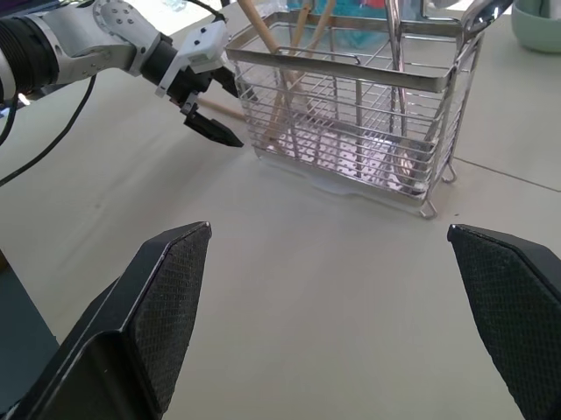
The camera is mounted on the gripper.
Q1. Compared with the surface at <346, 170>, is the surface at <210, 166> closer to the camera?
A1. no

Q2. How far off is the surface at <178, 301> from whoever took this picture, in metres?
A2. about 0.075 m

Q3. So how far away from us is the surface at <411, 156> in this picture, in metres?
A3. about 0.311 m

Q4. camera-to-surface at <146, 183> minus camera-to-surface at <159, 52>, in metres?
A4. about 0.057 m

